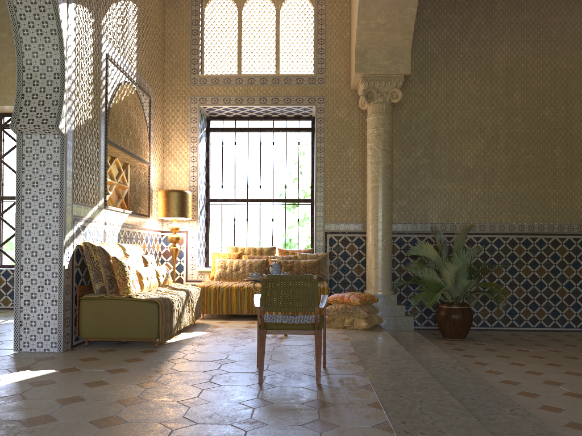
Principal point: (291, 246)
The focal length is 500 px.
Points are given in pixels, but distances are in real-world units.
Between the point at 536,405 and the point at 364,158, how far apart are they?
23.9 ft

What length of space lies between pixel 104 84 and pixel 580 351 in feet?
32.4

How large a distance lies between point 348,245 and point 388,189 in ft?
5.63

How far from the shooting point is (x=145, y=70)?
10.8 metres

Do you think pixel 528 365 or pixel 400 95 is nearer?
pixel 528 365

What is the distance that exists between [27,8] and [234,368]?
5663 mm

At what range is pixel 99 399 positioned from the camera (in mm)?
4906

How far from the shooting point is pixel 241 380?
5.68 m

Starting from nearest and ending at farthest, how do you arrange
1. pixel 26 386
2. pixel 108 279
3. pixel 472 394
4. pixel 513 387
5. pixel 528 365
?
pixel 26 386, pixel 472 394, pixel 513 387, pixel 108 279, pixel 528 365

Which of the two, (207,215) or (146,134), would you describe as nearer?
(146,134)

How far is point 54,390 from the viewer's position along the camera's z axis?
17.1 ft

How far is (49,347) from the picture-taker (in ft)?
23.4

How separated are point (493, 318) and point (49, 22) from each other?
10655 millimetres

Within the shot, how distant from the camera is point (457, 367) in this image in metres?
7.27

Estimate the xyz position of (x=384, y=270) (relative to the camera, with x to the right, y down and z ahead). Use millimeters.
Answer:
(2054, 537, 11056)

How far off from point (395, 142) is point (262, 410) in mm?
8837

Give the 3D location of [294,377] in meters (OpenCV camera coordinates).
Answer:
(0.04, 1.53, 5.82)

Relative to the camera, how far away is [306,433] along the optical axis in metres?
4.04

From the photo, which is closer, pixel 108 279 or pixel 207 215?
pixel 108 279

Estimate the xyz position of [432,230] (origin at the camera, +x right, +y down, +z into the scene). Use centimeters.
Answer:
(307, -35, 1094)

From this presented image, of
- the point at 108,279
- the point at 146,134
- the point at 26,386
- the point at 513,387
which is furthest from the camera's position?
the point at 146,134

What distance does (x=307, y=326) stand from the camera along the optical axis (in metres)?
5.76

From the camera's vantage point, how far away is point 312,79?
475 inches
